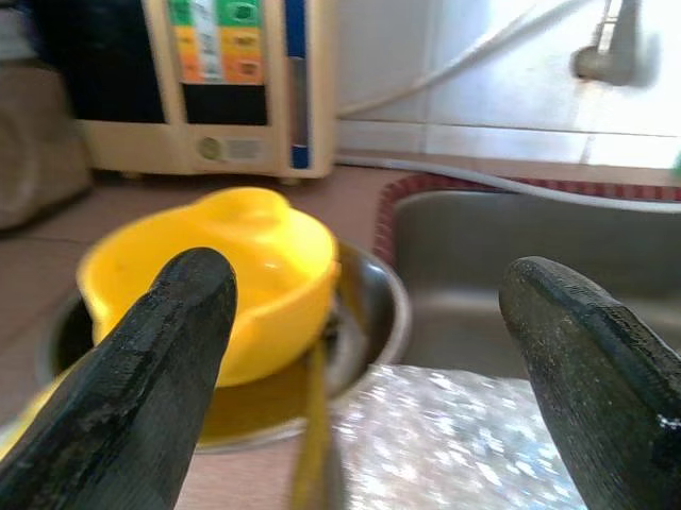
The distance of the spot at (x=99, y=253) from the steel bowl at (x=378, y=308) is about 13.3 centimeters.
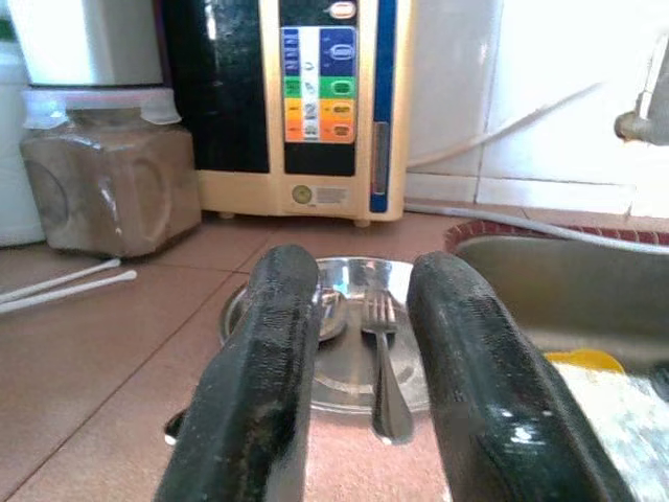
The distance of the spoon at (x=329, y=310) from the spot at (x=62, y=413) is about 15.9 centimeters.
